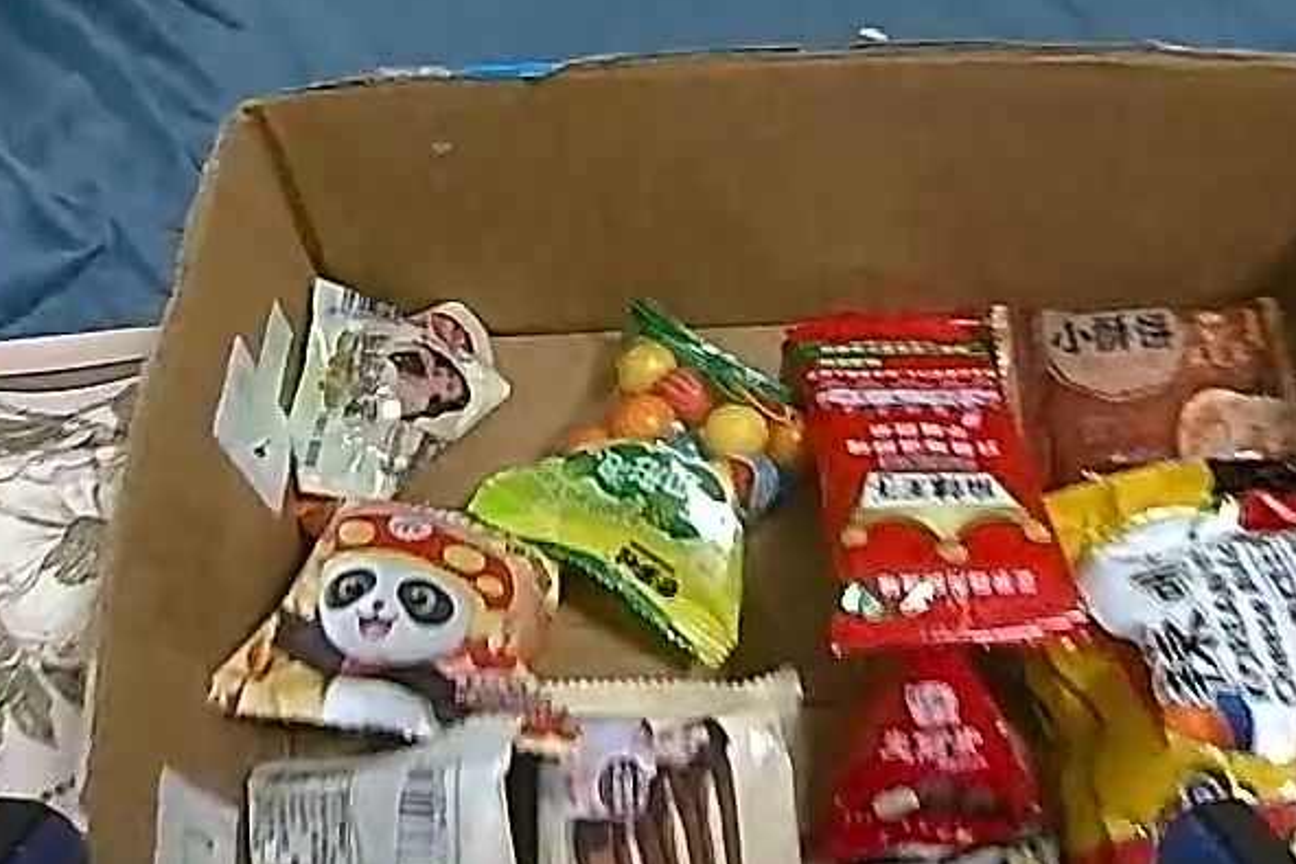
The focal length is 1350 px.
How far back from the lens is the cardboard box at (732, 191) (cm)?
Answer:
Roughly 35.5 cm.
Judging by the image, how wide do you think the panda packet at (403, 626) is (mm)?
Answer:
Roughly 61 mm.
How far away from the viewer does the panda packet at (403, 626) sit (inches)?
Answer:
Roughly 12.0 in.
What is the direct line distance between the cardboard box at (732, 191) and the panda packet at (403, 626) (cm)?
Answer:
Roughly 14.4 cm.
